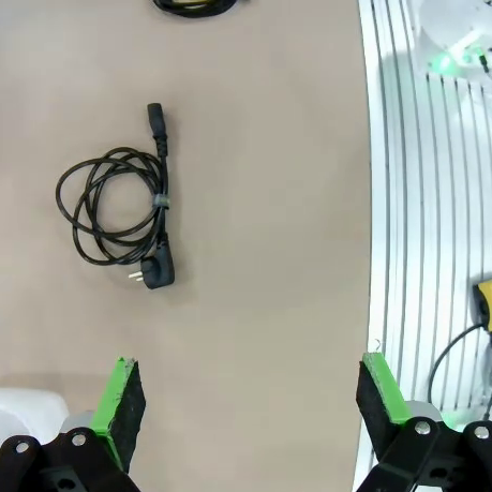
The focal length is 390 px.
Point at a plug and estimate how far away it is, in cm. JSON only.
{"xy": [158, 272], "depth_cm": 40.7}
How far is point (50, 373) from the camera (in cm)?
43.3
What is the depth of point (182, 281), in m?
0.435
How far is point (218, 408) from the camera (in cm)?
43.4
